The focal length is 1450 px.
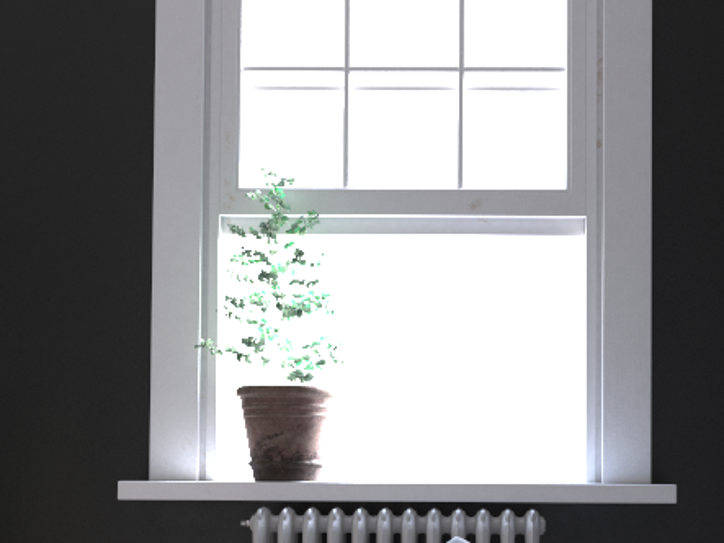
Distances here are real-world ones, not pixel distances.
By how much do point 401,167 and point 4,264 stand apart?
1555 mm

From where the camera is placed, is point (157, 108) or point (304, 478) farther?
point (157, 108)

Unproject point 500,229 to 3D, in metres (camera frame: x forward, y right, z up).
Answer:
(5.44, 0.52, 0.15)

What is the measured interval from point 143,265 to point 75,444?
2.36 feet

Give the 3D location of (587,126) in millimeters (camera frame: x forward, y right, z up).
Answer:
(5409, 838, 534)

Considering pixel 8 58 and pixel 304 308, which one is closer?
pixel 304 308

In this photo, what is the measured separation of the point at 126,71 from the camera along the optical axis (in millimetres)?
5715

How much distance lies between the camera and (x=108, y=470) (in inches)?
217

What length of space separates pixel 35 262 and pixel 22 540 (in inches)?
41.4

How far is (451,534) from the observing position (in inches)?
197

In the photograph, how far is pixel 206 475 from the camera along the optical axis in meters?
5.36

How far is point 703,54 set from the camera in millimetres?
5518

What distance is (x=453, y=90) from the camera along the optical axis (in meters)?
5.50

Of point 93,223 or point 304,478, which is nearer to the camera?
point 304,478

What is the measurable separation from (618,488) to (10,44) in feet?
9.37

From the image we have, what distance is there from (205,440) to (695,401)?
1.84m

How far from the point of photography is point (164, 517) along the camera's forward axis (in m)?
5.47

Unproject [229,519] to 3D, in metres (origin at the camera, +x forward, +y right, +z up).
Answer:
(5.44, -0.50, -0.93)

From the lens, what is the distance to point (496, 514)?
5.35 metres

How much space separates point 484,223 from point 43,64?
70.7 inches

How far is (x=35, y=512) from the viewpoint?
18.1ft
